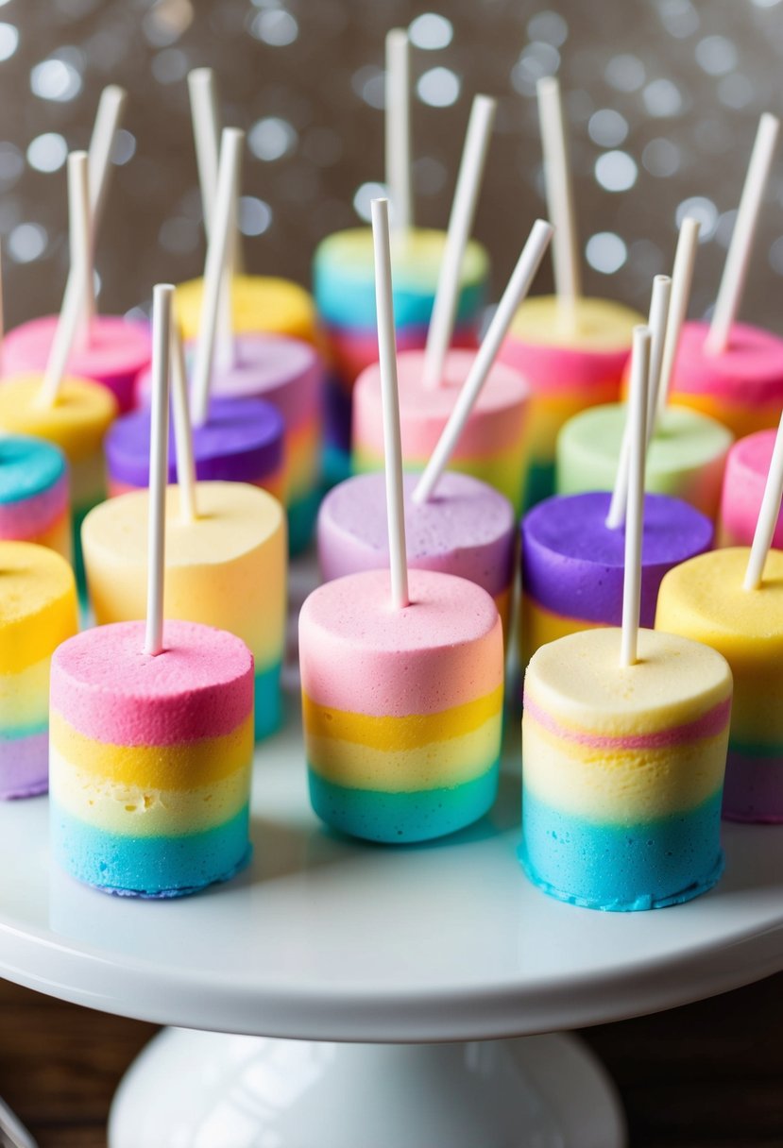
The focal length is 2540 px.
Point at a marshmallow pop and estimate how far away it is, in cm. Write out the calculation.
Location: (400, 673)
Endpoints: (382, 205), (405, 838)
Apparent size = sqrt((405 - 382)^2 + (838 - 205)^2) = 633 px
Actual size: about 10.9 cm
Distance = focal length * actual size / apparent size = 2540 * 10.9 / 633 = 43.7 cm
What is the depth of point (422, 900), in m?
0.425
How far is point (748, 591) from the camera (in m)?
0.441
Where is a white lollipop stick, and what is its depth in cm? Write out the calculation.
Location: (388, 403)
Endpoints: (378, 200), (399, 606)
Apparent size = sqrt((399 - 378)^2 + (606 - 200)^2) = 407 px
Actual size: about 6.9 cm
Distance = focal length * actual size / apparent size = 2540 * 6.9 / 407 = 43.1 cm
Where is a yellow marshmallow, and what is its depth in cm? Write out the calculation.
Location: (196, 563)
Endpoints: (81, 540), (283, 579)
Apparent size = sqrt((283 - 81)^2 + (579 - 540)^2) = 206 px
Actual size: about 3.8 cm
Distance = focal length * actual size / apparent size = 2540 * 3.8 / 206 = 46.9 cm
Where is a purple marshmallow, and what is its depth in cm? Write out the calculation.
Location: (431, 530)
Endpoints: (318, 522), (513, 536)
Apparent size = sqrt((513 - 318)^2 + (536 - 522)^2) = 196 px
Actual size: about 3.7 cm
Distance = focal length * actual size / apparent size = 2540 * 3.7 / 196 = 47.9 cm
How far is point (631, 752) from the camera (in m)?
0.410
